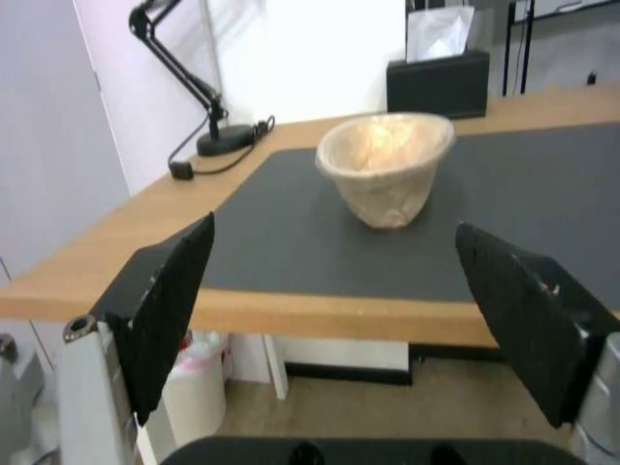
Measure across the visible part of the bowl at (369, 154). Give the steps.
Actual size ≈ 13.5 cm
Opposite edges: (326, 134), (432, 183)
Size in pixels = √((432 − 326)² + (183 − 134)²) = 117 px
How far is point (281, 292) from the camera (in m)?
0.304
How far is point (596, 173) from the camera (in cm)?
37.5
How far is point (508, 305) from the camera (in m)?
0.093
